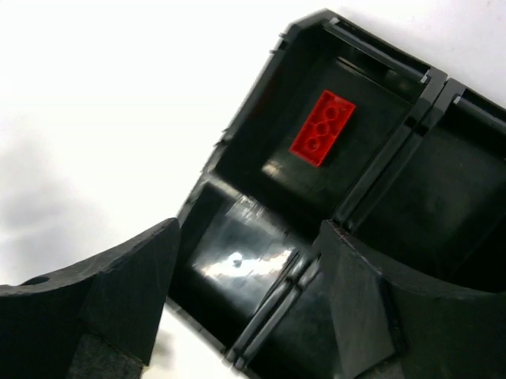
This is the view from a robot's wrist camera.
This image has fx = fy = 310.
is the gripper right of the black divided tray located at 409,178
True or false?
False

how far forward must the claw go to be level with the black divided tray located at 409,178
Use inches.
Along the gripper's pointing direction, the black divided tray located at 409,178 lies ahead of the fingertips by 4.4 inches.

